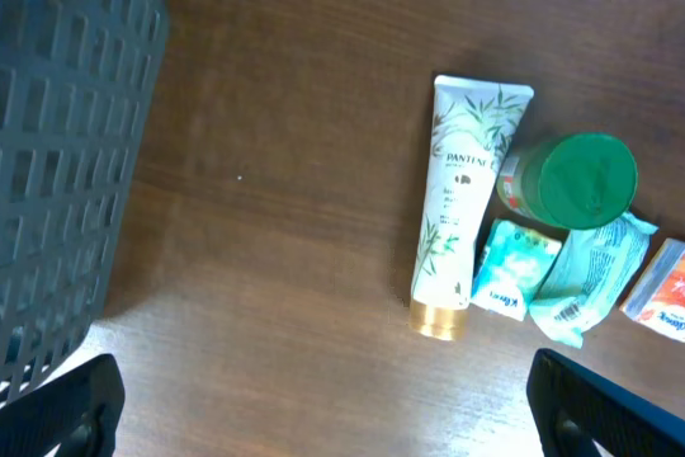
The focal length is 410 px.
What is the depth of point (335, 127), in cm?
35.8
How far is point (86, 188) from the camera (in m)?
0.284
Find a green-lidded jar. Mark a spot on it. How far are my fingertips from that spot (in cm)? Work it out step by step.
Where the fingertips would meet: pixel (324, 375), depth ~ 9.5 cm
Green-lidded jar: pixel (568, 178), depth ~ 27.4 cm
Ahead = object depth - fingertip depth = 27.4 - 9.5 = 17.9 cm
Right of the fingertips ~ 16.2 cm
Down from the fingertips ~ -6.8 cm
Distance = sqrt(ahead**2 + right**2 + down**2) = sqrt(17.9**2 + 16.2**2 + (-6.8)**2) = 25.1 cm
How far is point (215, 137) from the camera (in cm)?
36.4
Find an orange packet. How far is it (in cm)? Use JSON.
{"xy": [680, 287], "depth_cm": 33.5}
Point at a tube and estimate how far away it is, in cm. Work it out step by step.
Position in the image: (481, 107)
Opposite edges: (452, 339), (484, 81)
Span in pixels = sqrt((484 - 452)**2 + (339 - 81)**2) = 260 px
Actual span ~ 21.2 cm
Depth = focal length * actual span / span in pixels = 410 * 21.2 / 260 = 33.4 cm
